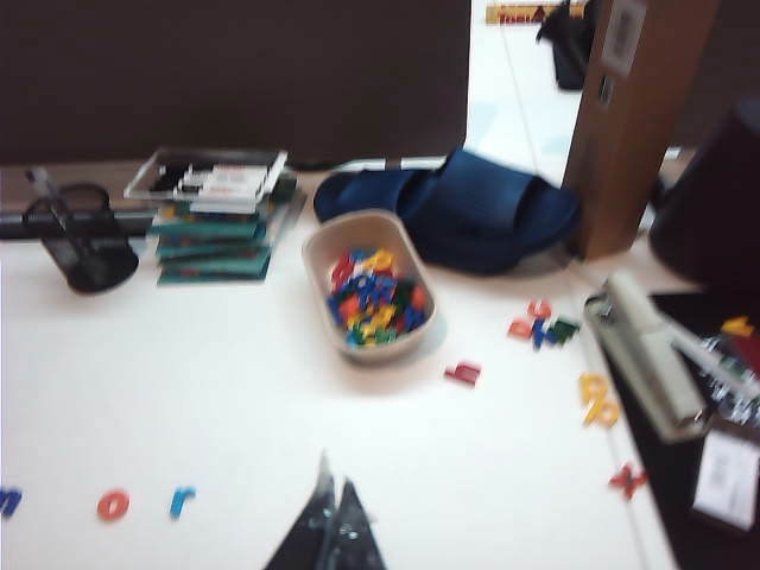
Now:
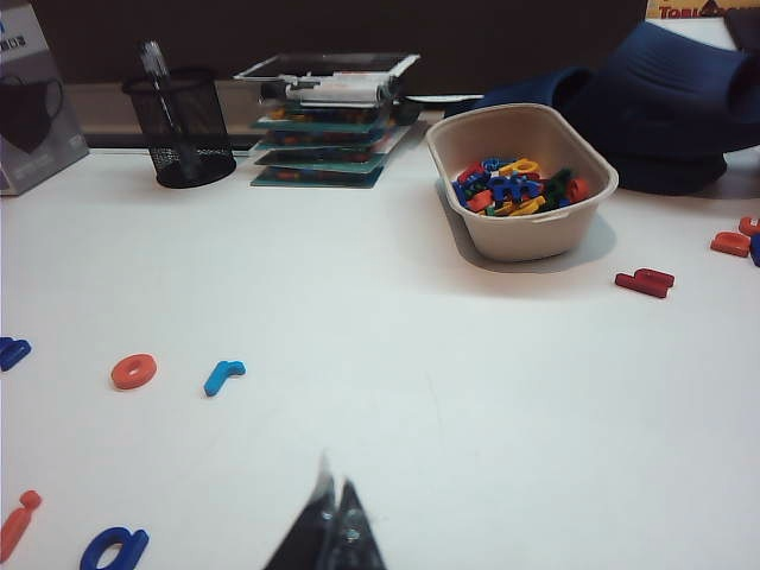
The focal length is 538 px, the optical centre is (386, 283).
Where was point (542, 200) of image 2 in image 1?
[393, 307]
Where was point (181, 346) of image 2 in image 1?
[141, 477]
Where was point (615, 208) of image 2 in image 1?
[449, 296]
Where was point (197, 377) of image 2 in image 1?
[161, 504]
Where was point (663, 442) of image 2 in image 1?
[464, 510]
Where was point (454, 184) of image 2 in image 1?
[328, 298]
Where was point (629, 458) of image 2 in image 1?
[445, 526]
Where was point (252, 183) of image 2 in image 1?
[158, 283]
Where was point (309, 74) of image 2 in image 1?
[190, 168]
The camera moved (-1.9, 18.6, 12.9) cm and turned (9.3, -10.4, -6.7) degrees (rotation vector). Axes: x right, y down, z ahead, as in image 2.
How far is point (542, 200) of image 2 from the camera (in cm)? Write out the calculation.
Same point in image 1: (393, 307)
Lens distortion: small
Corrected for the turn = (393, 307) rotated by (-9.3, 10.4, 6.7) degrees = (485, 404)
Shift in y = 404 − 200 = 204 px
Pixels from centre = 404 − 283 = 121 px
Depth = (focal length × move down − pixels from centre × move ahead) / shift = (538 × 18.6 − 121 × 12.9) / 204 = (10006.8 − 1560.9) / 204 = 8445.9 / 204 = 41.4 cm
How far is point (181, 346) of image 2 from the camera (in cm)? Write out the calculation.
Same point in image 1: (141, 477)
Lens distortion: small
Corrected for the turn = (141, 477) rotated by (-9.3, 10.4, 6.7) degrees = (213, 540)
Shift in y = 540 − 346 = 194 px
Pixels from centre = 540 − 283 = 257 px
Depth = (focal length × move down − pixels from centre × move ahead) / shift = (538 × 18.6 − 257 × 12.9) / 194 = (10006.8 − 3315.3) / 194 = 6691.5 / 194 = 34.5 cm
